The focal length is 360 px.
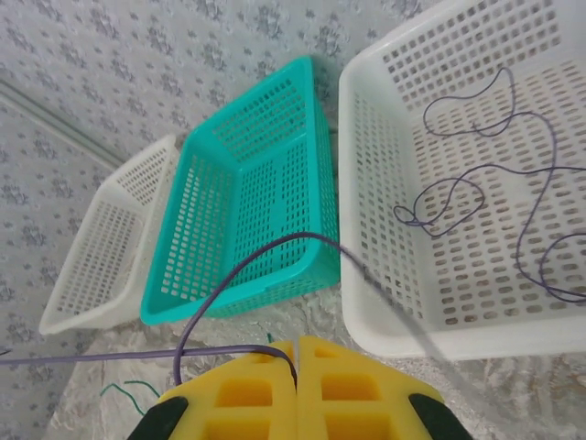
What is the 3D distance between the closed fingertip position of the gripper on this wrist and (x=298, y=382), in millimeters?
25

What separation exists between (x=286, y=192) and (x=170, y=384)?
1.044 ft

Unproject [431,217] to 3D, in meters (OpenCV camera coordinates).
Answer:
(0.143, -0.003, 0.372)

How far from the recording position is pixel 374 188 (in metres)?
0.352

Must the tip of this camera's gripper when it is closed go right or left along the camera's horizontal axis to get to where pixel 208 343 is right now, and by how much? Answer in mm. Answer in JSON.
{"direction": "left", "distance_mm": 119}

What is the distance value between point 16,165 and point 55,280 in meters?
0.244

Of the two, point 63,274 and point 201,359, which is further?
point 63,274

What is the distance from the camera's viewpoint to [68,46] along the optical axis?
1.962 feet

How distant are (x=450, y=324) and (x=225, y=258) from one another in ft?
1.106

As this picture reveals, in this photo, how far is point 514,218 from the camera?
32.0 cm

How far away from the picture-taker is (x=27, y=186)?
28.18 inches

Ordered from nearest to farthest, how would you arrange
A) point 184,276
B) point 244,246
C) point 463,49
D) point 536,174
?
point 536,174, point 463,49, point 184,276, point 244,246

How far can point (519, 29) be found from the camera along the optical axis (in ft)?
1.202

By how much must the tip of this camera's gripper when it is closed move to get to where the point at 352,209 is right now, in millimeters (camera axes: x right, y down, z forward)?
(49, -45, 216)

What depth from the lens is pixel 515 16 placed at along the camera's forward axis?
36.0 centimetres

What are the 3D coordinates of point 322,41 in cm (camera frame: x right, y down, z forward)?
(4.0, -25.2, 50.1)

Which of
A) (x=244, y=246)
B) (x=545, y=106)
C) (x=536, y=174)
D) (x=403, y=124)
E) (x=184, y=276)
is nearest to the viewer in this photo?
(x=536, y=174)

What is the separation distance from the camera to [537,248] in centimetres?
29.8

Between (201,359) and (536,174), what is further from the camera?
(201,359)

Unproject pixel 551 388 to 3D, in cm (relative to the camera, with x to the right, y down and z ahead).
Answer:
(18.5, 12.0, 25.4)

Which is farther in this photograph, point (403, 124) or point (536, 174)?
point (403, 124)

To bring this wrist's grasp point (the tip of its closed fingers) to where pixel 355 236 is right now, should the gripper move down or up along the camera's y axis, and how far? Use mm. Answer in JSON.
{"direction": "up", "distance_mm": 22}

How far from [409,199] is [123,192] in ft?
2.106

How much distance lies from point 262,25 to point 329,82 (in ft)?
0.427

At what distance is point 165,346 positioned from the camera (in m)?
0.542

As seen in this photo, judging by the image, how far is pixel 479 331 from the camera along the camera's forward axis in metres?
0.204

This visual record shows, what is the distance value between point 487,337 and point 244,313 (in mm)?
332
